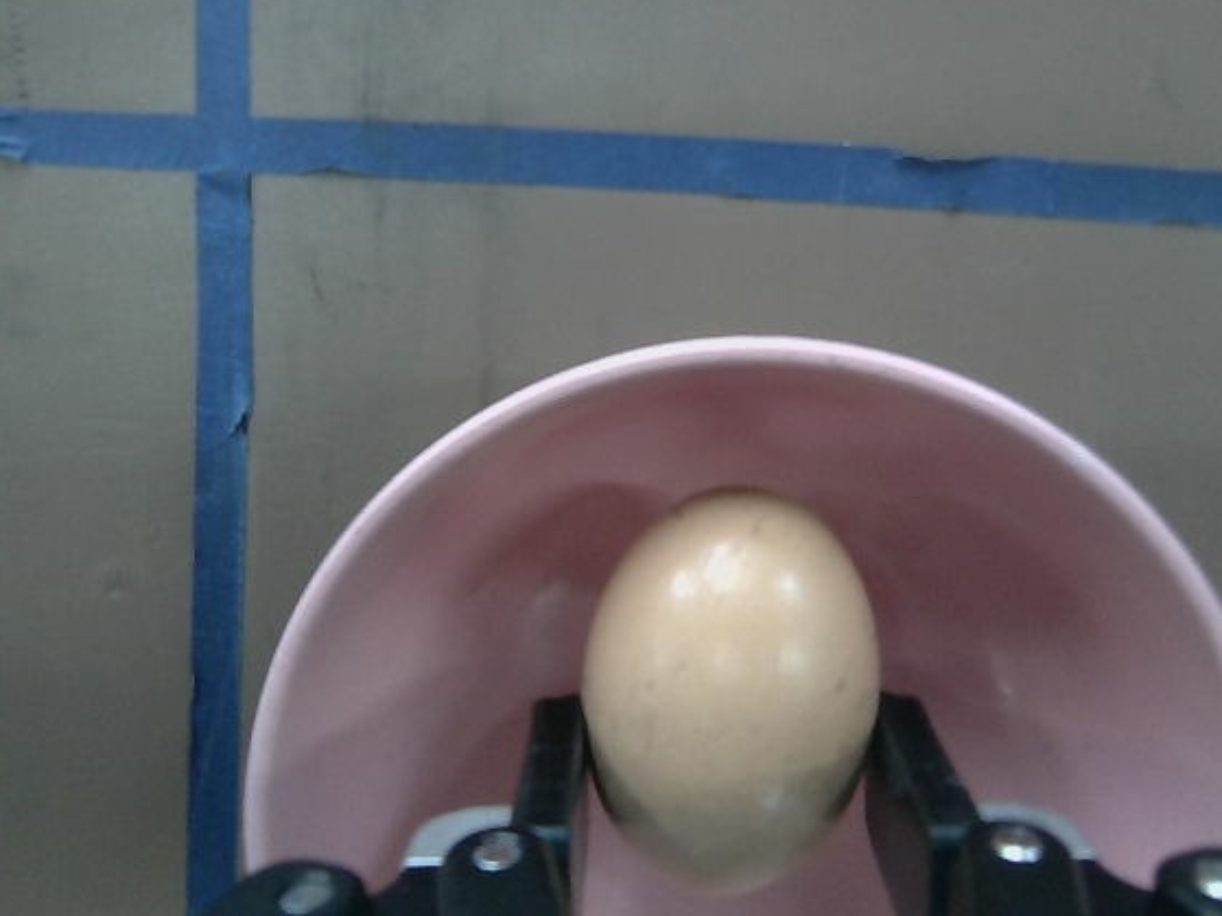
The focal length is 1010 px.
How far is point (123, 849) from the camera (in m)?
0.20
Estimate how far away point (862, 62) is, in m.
0.18
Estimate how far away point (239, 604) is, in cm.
19.1
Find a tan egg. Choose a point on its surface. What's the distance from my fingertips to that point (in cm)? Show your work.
Where the fingertips would meet: pixel (724, 758), depth ~ 16.0 cm
Tan egg: pixel (733, 687), depth ~ 13.5 cm
Ahead = object depth - fingertip depth = 13.5 - 16.0 = -2.5 cm
Right of the fingertips ~ -0.1 cm
Down from the fingertips ~ -1.9 cm
Total distance = sqrt(ahead**2 + right**2 + down**2) = sqrt((-2.5)**2 + (-0.1)**2 + (-1.9)**2) = 3.1 cm
